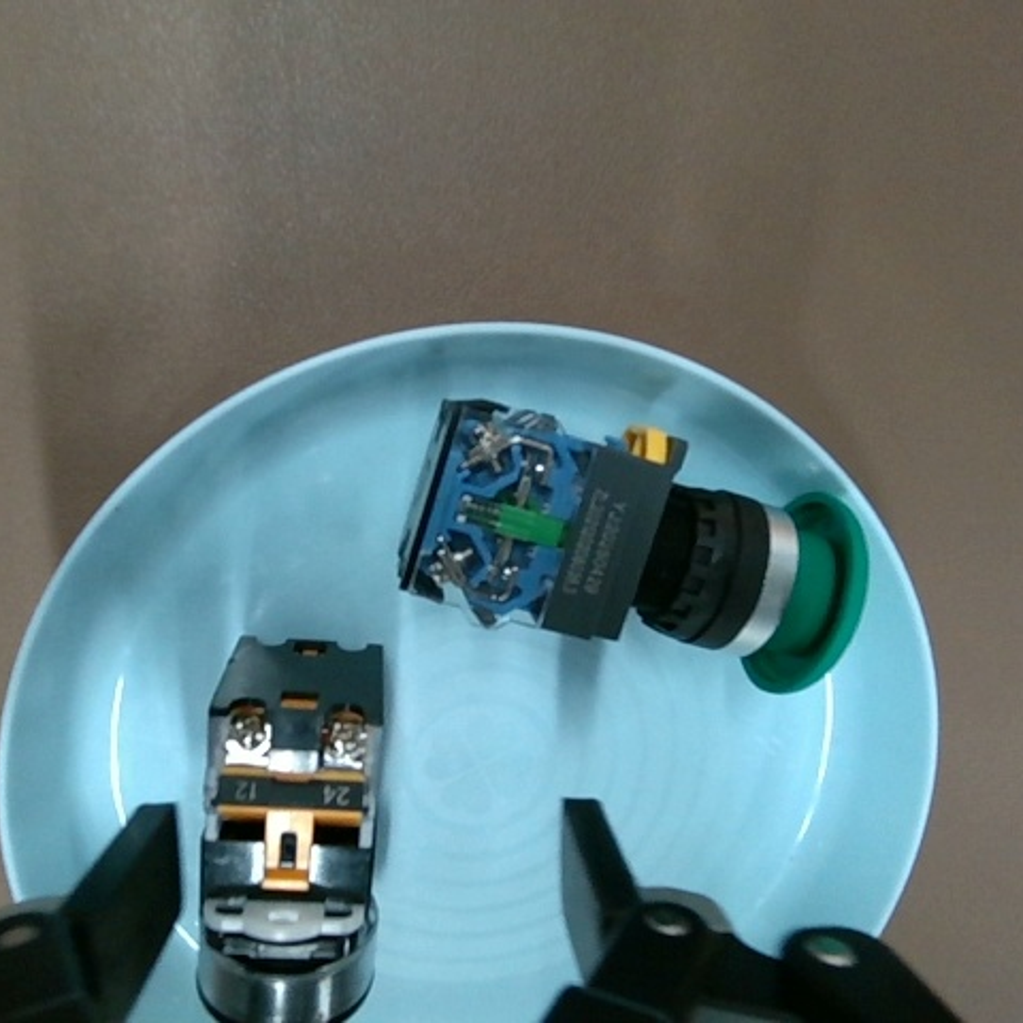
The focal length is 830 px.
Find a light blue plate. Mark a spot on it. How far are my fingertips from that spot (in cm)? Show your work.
Where the fingertips would meet: pixel (372, 833), depth: about 16.4 cm
Light blue plate: pixel (770, 804), depth: about 18.7 cm
Ahead = object depth - fingertip depth = 18.7 - 16.4 = 2.3 cm
Right of the fingertips: about 8.9 cm
Down from the fingertips: about 0.2 cm
Straight-line distance = sqrt(ahead^2 + right^2 + down^2) = sqrt(2.3^2 + 8.9^2 + 0.2^2) = 9.2 cm
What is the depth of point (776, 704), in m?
0.18
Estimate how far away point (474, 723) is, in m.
0.18
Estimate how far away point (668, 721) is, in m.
0.18
